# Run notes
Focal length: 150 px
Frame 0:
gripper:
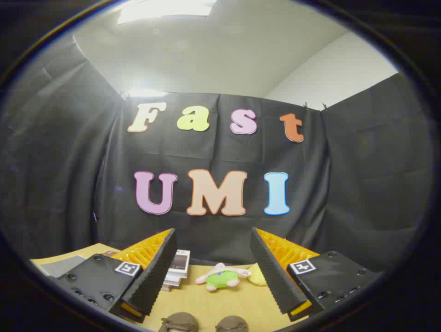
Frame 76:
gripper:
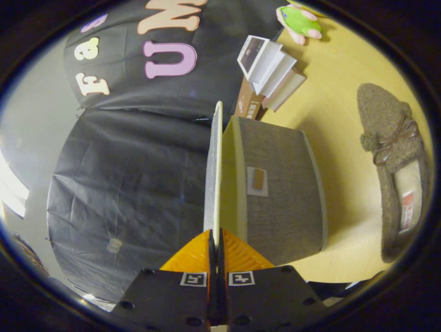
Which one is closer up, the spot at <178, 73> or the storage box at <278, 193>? The storage box at <278, 193>
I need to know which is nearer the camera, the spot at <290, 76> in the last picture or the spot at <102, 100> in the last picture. The spot at <290, 76> in the last picture
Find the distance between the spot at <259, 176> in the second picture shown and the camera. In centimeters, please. About 19 centimetres
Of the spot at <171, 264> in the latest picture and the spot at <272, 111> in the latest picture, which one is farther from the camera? The spot at <272, 111> in the latest picture
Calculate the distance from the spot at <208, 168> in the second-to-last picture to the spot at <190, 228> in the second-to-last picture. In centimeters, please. About 46 centimetres
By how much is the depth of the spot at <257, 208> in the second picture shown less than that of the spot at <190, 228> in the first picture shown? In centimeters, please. 69 centimetres
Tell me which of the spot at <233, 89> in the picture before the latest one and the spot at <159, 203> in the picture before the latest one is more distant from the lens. The spot at <233, 89> in the picture before the latest one
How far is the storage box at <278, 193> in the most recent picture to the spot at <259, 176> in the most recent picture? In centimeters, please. About 4 centimetres
